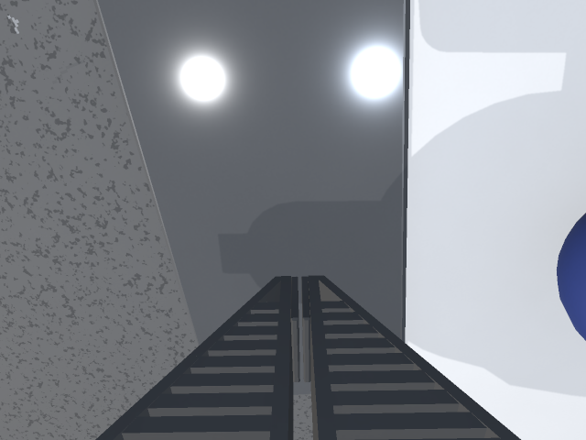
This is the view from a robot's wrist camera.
(1) does the camera sit more than 20 cm from the spot at pixel (x=296, y=35)
Solution: No
(2) does the camera sit more than 4.9 cm from the spot at pixel (x=336, y=23)
Solution: Yes
(3) does the camera sit more than 20 cm from the phone seen at (x=271, y=145)
Solution: No
(4) does the camera sit more than 5 cm from the spot at pixel (x=249, y=61)
Solution: Yes
(5) does the camera sit more than 6 cm from the spot at pixel (x=61, y=49)
Solution: Yes
(6) does the camera sit more than 7 cm from the spot at pixel (x=432, y=236)
Solution: Yes
